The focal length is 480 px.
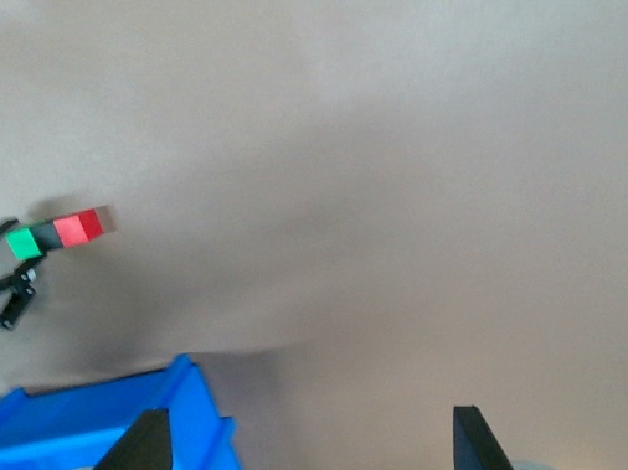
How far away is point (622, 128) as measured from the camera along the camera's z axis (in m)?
0.510

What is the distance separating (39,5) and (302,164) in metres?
0.350

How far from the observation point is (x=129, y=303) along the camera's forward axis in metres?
0.681

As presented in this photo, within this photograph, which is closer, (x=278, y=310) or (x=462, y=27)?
(x=462, y=27)

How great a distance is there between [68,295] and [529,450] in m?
0.688

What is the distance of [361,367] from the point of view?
25.87 inches

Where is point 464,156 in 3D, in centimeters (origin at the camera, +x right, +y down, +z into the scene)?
(17.5, -9.1, 54.8)

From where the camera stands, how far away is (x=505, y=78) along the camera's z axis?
0.514 metres

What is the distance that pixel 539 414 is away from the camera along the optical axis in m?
0.639

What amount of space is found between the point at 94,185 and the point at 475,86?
48.3 centimetres

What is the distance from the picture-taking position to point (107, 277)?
67.2 cm

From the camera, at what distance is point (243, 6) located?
21.06 inches

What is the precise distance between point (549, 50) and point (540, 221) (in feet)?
0.630

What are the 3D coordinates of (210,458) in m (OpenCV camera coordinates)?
(-0.137, 0.298, 0.642)

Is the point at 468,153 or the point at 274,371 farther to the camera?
the point at 274,371

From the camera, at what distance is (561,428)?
2.099 feet

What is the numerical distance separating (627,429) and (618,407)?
0.040 metres

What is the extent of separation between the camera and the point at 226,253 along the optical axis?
0.633 m

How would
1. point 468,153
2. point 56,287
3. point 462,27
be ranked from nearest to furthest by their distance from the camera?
point 462,27
point 468,153
point 56,287

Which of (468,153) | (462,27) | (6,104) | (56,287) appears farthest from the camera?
(56,287)

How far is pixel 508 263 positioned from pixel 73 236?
542mm

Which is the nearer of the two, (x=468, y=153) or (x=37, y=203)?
(x=468, y=153)

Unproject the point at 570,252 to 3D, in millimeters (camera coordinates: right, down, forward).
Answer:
(311, 21, 562)
